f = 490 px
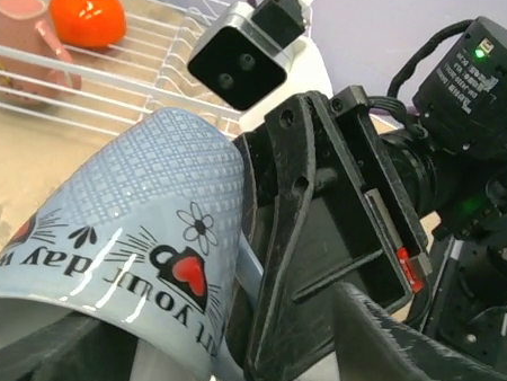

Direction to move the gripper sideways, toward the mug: left.
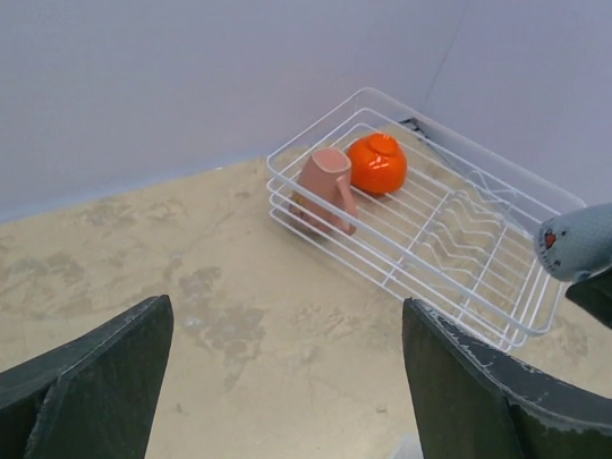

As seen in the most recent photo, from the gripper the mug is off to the right.
